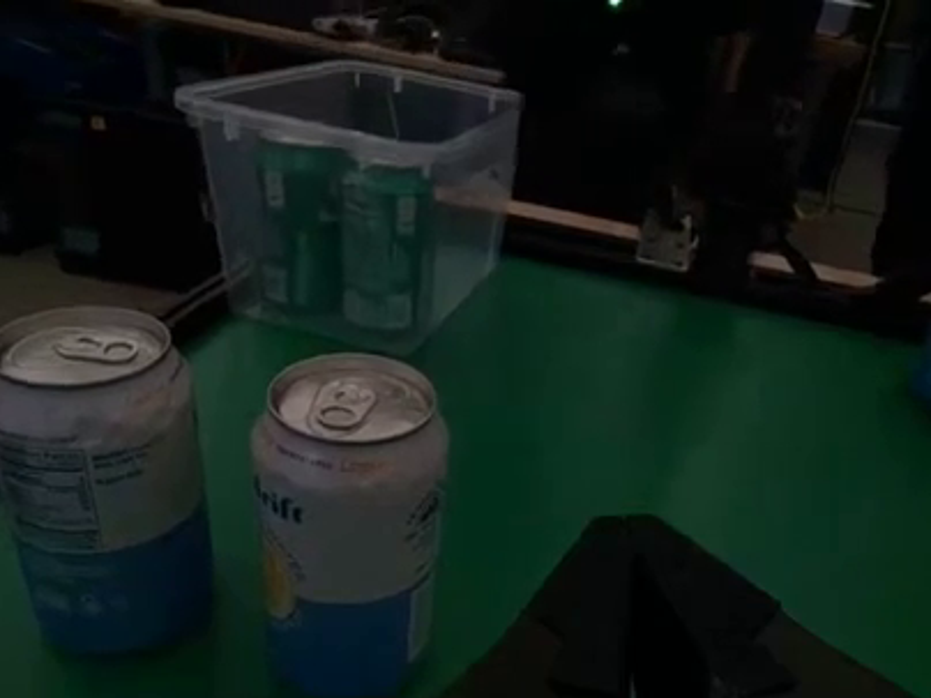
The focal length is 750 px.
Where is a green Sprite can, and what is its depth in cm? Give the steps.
Location: (388, 187)
Edges: (388, 164), (388, 330)
Size in the image = 330 - 164 = 166 px
Actual size: about 11.1 cm
Depth = focal length * actual size / size in the image = 750 * 11.1 / 166 = 50.2 cm
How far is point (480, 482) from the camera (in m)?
0.418
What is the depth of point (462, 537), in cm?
37.9
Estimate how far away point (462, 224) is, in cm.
54.6
